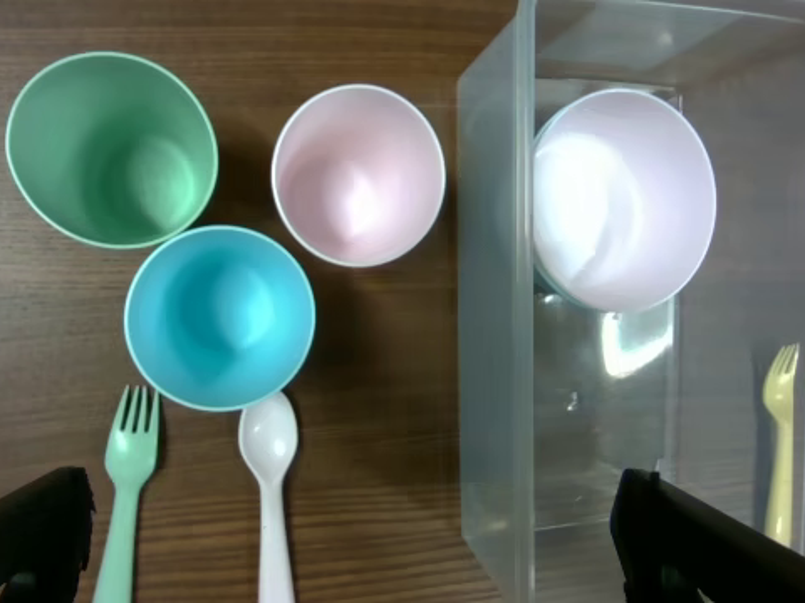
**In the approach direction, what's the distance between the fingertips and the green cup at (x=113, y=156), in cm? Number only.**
21.4

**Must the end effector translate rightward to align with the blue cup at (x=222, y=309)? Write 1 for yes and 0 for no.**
0

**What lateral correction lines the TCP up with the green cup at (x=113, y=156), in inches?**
left by 4.9

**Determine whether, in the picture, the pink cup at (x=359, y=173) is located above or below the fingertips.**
above

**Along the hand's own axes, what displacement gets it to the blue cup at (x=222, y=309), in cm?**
left by 7.3, down by 6.3, forward by 19.7

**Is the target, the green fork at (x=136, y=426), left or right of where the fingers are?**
left

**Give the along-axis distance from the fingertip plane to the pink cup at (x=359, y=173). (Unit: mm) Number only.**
241

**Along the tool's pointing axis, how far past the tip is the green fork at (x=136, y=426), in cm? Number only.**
16.3

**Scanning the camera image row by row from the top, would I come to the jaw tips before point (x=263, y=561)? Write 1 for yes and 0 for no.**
1

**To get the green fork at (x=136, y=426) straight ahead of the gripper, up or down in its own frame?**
down

